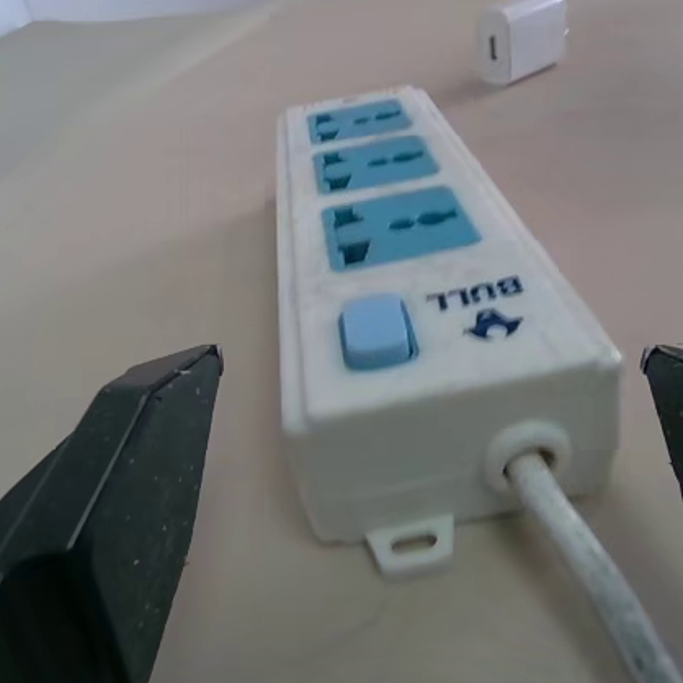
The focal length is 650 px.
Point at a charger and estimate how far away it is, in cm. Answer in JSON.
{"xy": [523, 31], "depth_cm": 31.0}
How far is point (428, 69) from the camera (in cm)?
37.6
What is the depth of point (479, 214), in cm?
14.5
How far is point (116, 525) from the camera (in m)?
0.07
